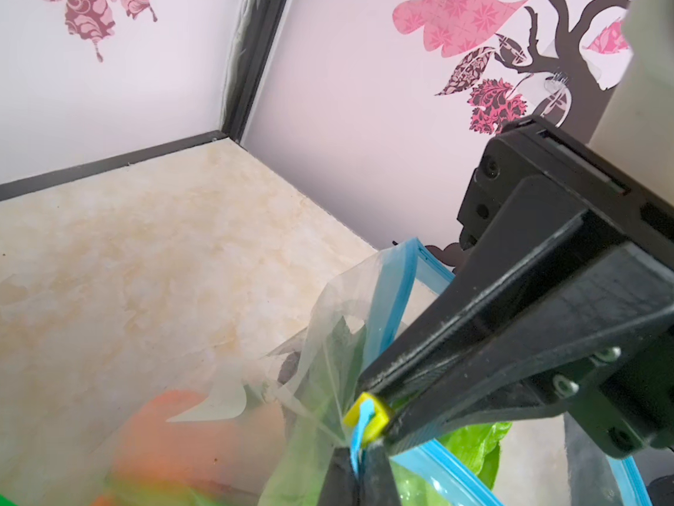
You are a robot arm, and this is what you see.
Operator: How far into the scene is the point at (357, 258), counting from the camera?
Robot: Approximately 63.4 cm.
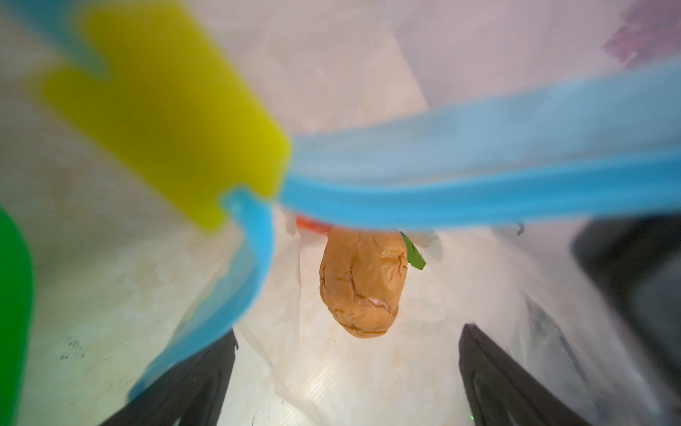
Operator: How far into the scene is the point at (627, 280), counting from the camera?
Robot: Approximately 6.1 cm.
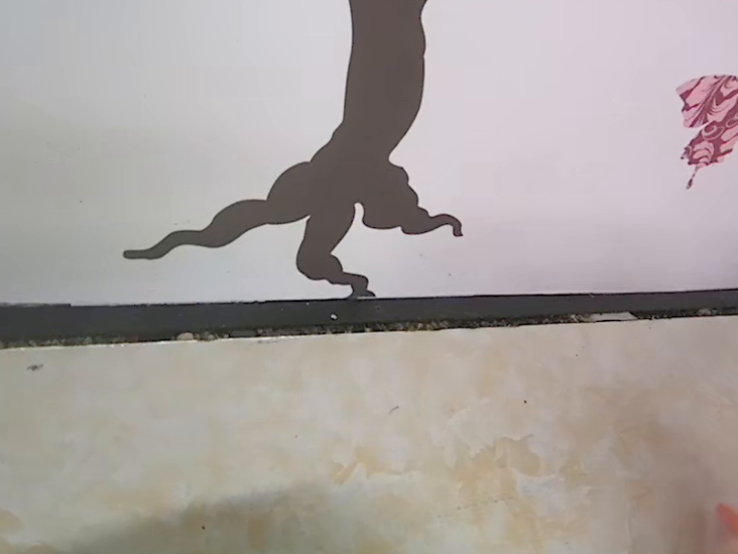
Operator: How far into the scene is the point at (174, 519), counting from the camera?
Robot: Approximately 37.9 cm.
